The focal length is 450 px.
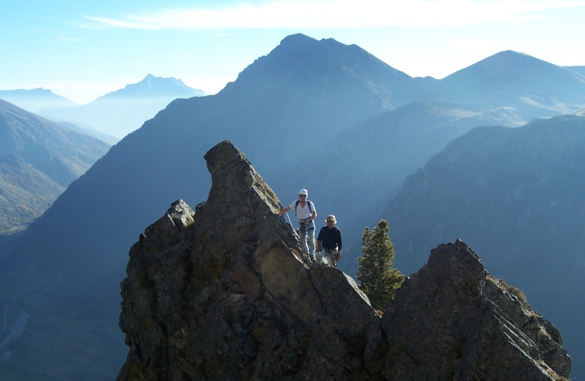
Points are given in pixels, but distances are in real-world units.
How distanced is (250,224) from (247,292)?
376cm

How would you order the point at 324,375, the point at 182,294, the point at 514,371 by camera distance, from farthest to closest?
the point at 182,294 → the point at 324,375 → the point at 514,371

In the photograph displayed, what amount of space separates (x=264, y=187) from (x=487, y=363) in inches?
566

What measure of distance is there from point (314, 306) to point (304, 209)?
5092 millimetres

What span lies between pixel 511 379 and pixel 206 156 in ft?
55.8

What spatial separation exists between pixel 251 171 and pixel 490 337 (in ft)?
44.6

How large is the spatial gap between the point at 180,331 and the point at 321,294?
6.90 m

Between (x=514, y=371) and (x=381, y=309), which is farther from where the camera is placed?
(x=381, y=309)

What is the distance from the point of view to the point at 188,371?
1988 centimetres

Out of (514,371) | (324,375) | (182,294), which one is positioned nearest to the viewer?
(514,371)

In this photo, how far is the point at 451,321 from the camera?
16734 millimetres

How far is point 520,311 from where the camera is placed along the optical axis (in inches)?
805

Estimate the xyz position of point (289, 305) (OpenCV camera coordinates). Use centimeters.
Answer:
(-15, 496, 1933)

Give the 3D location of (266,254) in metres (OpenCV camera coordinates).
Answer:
(-1.15, 2.87, 20.31)

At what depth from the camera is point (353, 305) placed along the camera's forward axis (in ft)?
61.0

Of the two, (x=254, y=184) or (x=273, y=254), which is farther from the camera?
(x=254, y=184)

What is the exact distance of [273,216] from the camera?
21.5 m

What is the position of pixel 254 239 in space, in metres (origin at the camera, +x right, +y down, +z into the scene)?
(-1.82, 2.37, 21.72)

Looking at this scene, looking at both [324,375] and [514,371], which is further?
[324,375]

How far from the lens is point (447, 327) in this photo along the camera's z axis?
1673cm

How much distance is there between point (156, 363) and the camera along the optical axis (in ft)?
69.6

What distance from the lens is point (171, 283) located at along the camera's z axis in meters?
22.1

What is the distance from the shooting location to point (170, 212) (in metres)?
25.4
